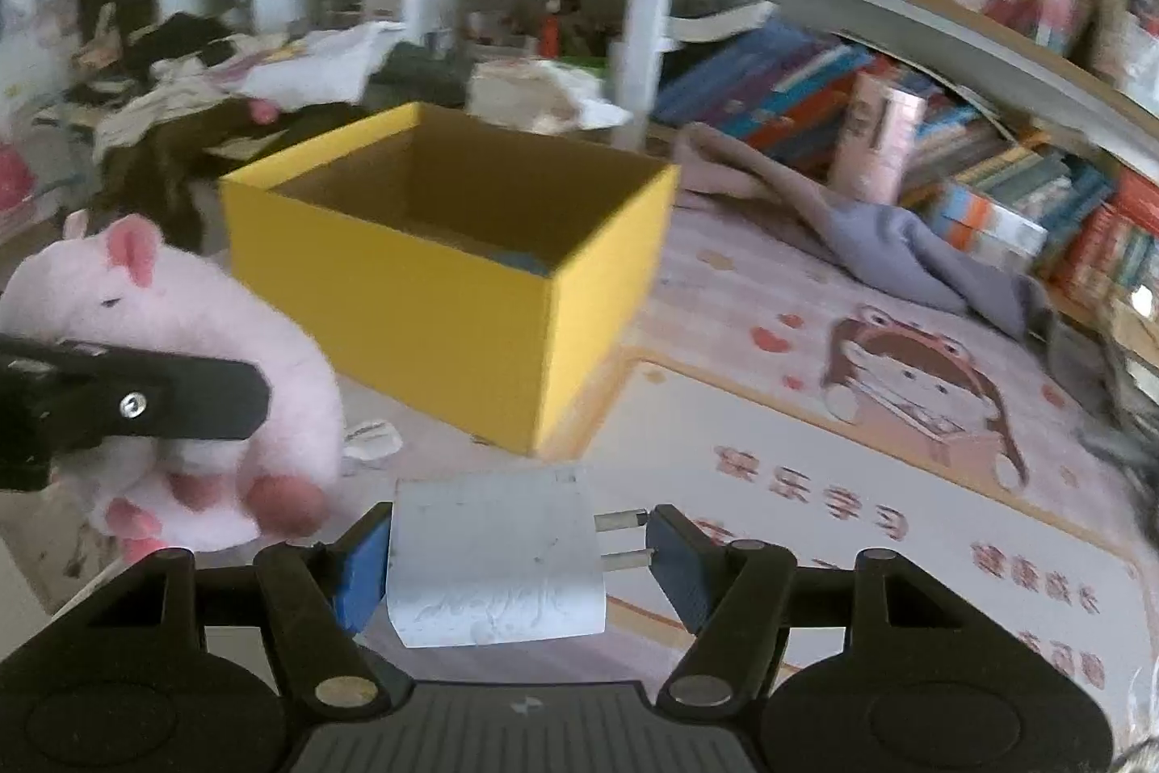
### Before I pick it up, is the white charger cube wider than 3 centimeters?
yes

### Let me know the depth of the pink plush toy. [cm] A rough figure will do.
about 11 centimeters

### Which one is deeper in the image, the cardboard box seen at (464,266) or the white charger cube?
the cardboard box

